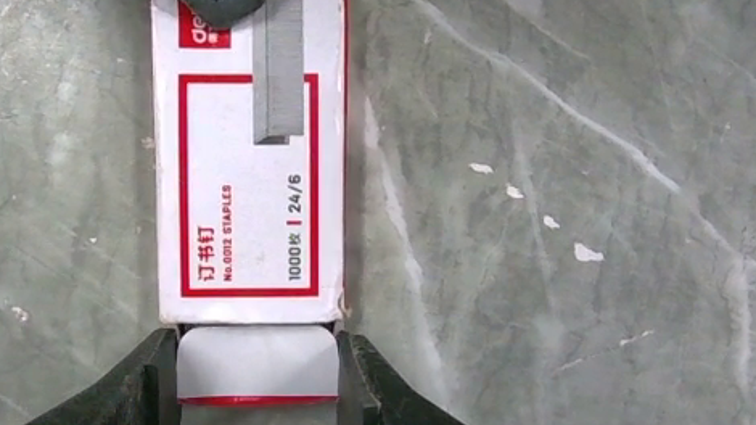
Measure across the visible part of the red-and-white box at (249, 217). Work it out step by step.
Physical size ≈ 5.8 cm
Opposite edges: (249, 20), (249, 324)
Size in pixels = 324 − 20 = 304 px
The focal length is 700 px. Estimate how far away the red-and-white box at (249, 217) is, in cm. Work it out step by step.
Depth = focal length × physical size ÷ size in pixels = 700 × 5.8 ÷ 304 = 13.4 cm
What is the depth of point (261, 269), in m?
0.138
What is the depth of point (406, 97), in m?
0.149
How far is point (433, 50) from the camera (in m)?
0.148
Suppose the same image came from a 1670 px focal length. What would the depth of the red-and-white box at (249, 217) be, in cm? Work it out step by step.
Depth = focal length × physical size ÷ size in pixels = 1670 × 5.8 ÷ 304 = 31.9 cm
